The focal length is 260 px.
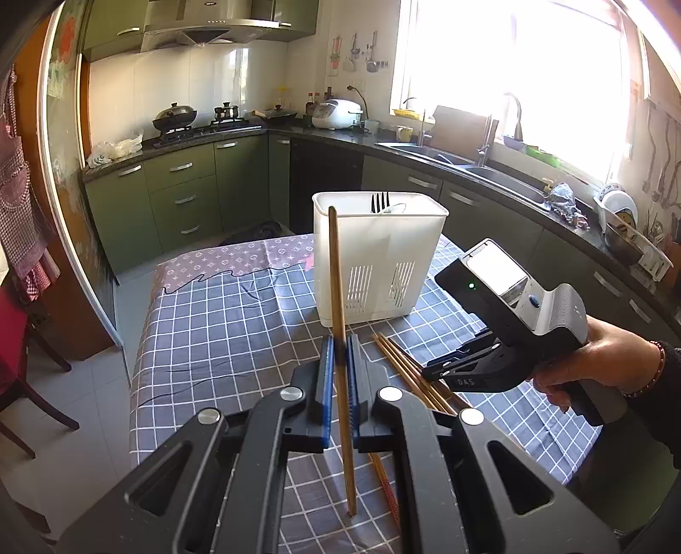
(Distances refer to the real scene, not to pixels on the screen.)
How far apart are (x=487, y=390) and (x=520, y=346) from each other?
4.1cm

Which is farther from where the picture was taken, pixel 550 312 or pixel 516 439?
pixel 516 439

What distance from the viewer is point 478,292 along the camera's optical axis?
6.44 inches

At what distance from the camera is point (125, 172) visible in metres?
1.034

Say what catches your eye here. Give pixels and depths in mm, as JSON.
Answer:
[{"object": "black fork", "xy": [380, 201], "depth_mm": 298}, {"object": "checked tablecloth", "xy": [221, 336], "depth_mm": 304}]

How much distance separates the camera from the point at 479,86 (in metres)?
1.013

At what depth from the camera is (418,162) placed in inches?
35.23

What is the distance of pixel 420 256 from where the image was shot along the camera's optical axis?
291 millimetres

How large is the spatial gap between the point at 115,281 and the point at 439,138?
2215 millimetres

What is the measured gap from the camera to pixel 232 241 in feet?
5.824

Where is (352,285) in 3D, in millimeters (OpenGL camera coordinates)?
(15, -7, -292)

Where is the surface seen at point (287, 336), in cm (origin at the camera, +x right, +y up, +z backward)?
(-6.2, -7.1, -31.6)

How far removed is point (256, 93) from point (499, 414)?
8.150ft

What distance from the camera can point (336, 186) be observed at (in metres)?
1.298

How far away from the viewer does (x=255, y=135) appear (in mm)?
1504

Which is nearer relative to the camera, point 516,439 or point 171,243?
point 516,439

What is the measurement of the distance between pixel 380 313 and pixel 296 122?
6.131 ft

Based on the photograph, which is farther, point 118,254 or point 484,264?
point 118,254
